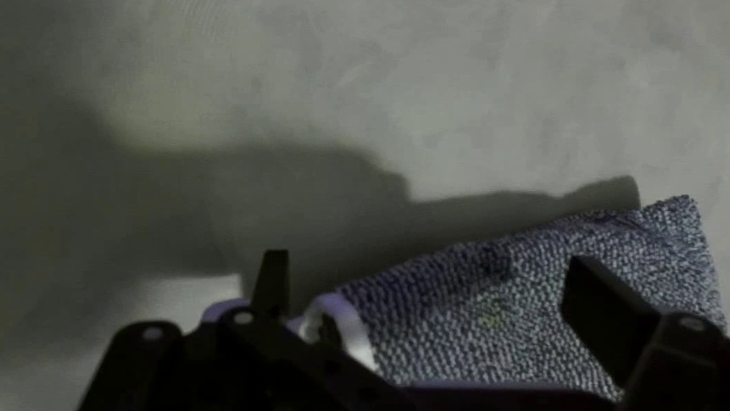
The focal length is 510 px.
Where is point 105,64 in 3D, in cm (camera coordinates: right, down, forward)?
(-8.2, -4.4, 15.7)

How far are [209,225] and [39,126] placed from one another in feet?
0.193

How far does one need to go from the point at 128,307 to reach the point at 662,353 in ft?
0.484

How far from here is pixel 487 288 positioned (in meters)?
0.174

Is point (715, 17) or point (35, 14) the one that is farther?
point (715, 17)

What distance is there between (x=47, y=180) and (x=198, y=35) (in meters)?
0.067

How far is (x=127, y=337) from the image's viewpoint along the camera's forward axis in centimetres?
10.1

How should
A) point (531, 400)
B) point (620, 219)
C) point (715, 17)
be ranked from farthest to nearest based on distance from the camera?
point (715, 17) → point (620, 219) → point (531, 400)

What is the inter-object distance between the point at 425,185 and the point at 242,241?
3.14 inches

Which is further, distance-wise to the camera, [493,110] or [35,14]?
[493,110]

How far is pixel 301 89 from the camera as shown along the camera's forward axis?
187 mm

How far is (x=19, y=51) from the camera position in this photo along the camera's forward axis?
0.146 m

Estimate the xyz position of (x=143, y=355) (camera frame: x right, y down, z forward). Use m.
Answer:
(-0.043, 0.029, 0.096)

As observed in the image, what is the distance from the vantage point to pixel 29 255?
14.9 cm

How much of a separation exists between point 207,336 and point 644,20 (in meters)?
0.273

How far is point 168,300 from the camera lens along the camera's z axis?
0.551 ft

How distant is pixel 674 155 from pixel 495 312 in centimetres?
18.2

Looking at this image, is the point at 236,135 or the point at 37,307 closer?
the point at 37,307

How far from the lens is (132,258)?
0.532 ft

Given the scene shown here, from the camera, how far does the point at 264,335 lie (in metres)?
0.106

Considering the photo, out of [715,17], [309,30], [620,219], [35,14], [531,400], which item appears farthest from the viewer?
[715,17]

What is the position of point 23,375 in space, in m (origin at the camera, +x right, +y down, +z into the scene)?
(-0.103, 0.052, 0.149)

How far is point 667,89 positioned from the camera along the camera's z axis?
28.5cm
